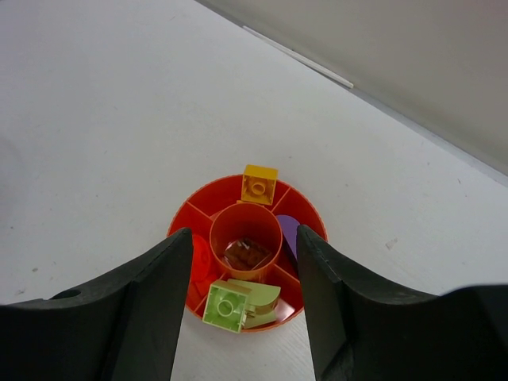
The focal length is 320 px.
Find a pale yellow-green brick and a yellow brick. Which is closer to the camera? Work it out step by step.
Pale yellow-green brick: pixel (226, 305), depth ≈ 24.8 cm
Yellow brick: pixel (259, 184), depth ≈ 30.3 cm
Compare the depths: 24.8 < 30.3
Closer: pale yellow-green brick
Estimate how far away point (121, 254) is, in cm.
37.7
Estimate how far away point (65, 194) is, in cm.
41.4
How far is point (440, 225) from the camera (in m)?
0.396
